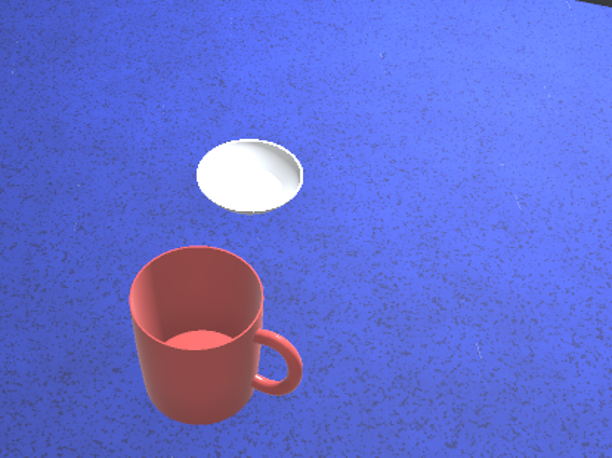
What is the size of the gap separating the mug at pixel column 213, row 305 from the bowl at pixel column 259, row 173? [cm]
10.6 centimetres
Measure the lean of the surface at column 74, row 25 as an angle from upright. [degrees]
90°
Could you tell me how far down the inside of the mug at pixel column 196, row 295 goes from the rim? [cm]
9.1 centimetres
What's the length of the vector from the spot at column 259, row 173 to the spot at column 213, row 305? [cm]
17.7 centimetres
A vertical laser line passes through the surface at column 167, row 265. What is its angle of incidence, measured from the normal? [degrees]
90°
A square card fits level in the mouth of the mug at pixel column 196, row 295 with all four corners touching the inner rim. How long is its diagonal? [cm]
8.5 centimetres
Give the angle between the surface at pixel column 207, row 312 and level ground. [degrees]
87°
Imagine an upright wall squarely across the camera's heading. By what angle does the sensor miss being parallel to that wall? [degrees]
46°
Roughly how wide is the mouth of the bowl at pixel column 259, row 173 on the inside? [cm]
8.8 centimetres
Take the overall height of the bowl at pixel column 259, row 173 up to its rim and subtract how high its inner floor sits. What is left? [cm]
1.9 centimetres
